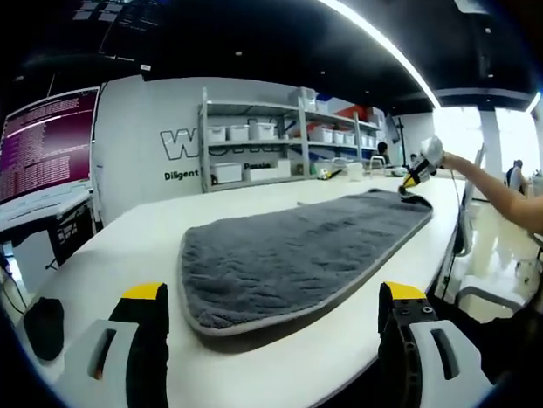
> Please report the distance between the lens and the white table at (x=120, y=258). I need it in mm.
Approximately 244 millimetres.
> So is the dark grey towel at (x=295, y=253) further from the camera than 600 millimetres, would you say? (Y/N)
N.
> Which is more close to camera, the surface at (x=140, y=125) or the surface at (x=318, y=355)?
The surface at (x=318, y=355).
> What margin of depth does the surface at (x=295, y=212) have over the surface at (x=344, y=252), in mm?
Approximately 235 millimetres.
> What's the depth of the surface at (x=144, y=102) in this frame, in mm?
Approximately 1999 millimetres.
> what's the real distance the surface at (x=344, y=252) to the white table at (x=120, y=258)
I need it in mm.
Approximately 374 millimetres.
